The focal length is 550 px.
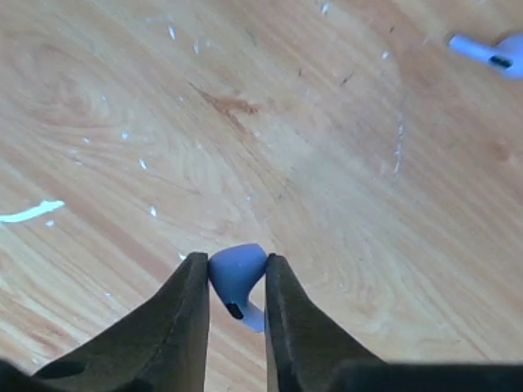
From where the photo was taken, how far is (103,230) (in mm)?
238

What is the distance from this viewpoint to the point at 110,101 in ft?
0.717

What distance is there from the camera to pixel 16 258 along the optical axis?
9.56 inches

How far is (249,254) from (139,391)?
79mm

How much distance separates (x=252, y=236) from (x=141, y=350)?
0.155m

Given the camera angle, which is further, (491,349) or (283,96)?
(491,349)

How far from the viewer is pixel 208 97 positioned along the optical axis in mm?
218

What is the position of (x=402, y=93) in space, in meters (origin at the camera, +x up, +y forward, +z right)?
(0.041, 0.217, 0.056)

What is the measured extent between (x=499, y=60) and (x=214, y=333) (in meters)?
0.167

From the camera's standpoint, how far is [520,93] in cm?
21.6

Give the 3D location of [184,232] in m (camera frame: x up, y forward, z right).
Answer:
(-0.016, 0.238, -0.033)

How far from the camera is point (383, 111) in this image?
0.219 m

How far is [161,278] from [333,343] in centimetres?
16.8

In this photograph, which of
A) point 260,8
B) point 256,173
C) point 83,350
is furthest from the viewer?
point 256,173

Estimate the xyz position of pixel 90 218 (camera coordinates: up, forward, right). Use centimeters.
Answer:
(-1.0, 23.6, -7.4)

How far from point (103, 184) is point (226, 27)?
83 millimetres

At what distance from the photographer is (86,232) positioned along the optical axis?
0.238m

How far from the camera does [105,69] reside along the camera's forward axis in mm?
214

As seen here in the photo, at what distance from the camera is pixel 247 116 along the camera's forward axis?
0.220 metres

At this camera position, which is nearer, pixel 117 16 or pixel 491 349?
pixel 117 16

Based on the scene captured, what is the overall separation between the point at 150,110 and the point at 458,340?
0.574 feet

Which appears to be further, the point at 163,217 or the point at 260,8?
the point at 163,217

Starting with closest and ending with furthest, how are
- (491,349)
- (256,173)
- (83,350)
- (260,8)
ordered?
(83,350)
(260,8)
(256,173)
(491,349)
